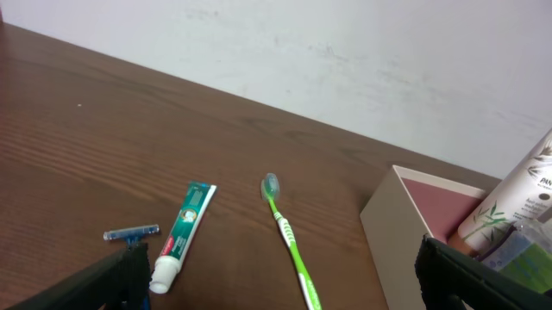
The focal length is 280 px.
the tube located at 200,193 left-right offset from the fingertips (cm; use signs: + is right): -9.0
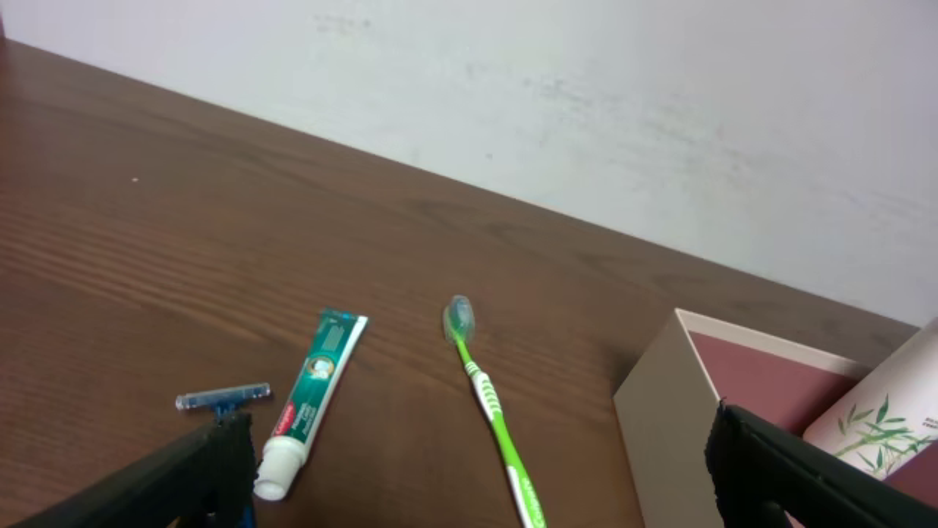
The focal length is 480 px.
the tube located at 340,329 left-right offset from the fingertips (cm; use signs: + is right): -9.0
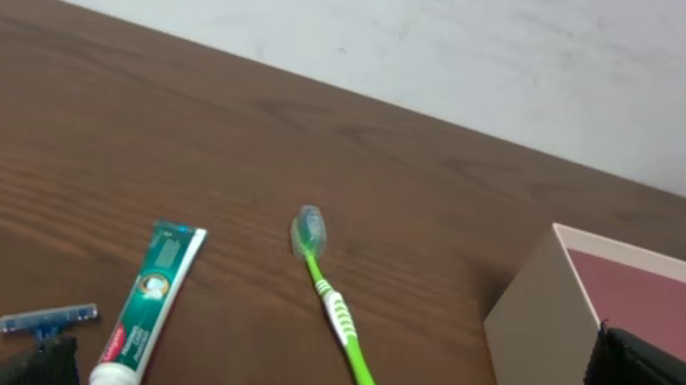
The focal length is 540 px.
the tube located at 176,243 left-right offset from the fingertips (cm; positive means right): -9.0
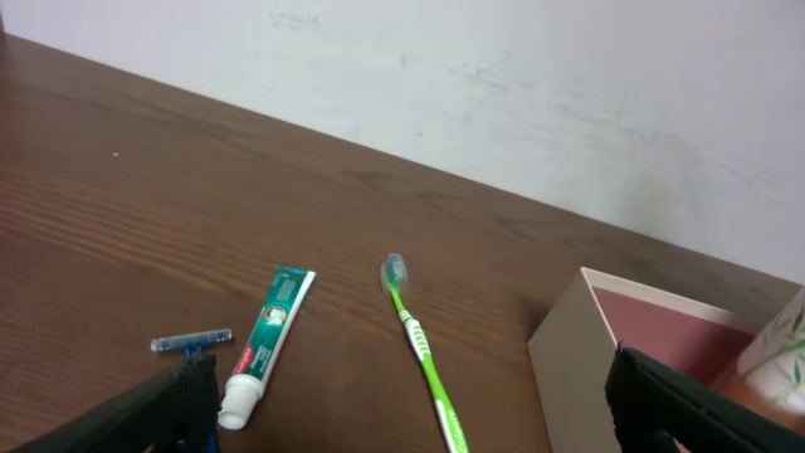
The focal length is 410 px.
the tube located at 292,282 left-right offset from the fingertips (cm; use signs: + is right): -9.0
